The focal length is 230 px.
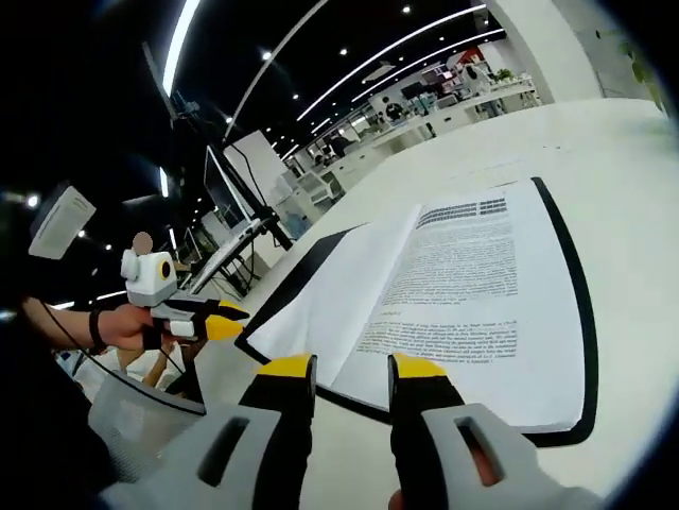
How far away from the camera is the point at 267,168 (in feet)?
13.84

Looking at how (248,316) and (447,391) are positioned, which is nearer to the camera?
(447,391)

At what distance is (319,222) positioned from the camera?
0.72m

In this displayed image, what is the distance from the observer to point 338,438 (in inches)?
5.20

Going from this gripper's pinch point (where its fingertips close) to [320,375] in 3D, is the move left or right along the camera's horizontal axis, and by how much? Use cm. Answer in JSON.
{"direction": "left", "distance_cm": 2.9}

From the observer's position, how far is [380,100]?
465.8cm

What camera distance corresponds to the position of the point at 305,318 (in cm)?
28.9

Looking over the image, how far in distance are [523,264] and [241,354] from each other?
40.0cm

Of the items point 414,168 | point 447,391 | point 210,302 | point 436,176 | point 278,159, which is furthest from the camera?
point 278,159

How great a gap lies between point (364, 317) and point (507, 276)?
0.14 m

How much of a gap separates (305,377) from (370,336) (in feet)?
0.39

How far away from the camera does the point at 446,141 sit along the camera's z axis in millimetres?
686

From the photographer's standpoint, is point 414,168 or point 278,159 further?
point 278,159

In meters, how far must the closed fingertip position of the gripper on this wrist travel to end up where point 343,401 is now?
0.07

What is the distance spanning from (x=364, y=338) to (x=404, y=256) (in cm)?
11.5

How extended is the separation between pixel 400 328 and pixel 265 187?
179.53 inches

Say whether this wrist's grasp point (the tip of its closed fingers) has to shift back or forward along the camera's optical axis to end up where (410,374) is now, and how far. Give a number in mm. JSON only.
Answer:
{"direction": "back", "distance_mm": 42}

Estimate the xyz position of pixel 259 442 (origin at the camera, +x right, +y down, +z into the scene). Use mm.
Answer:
(-24, 50, 43)

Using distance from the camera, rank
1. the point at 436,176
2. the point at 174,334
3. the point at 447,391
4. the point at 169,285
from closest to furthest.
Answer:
the point at 447,391, the point at 174,334, the point at 169,285, the point at 436,176

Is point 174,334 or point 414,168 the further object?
point 414,168

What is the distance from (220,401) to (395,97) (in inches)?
246.58

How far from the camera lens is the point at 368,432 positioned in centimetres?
12.5

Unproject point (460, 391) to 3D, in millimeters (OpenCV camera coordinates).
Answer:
(68, 80, 106)

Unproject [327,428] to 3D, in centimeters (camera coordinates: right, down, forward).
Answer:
(-1.7, 13.7, 14.4)

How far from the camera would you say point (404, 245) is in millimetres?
284

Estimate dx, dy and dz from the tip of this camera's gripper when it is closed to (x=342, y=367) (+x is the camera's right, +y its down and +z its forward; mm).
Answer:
(-9, 33, 57)

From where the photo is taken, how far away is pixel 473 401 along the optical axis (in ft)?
0.31
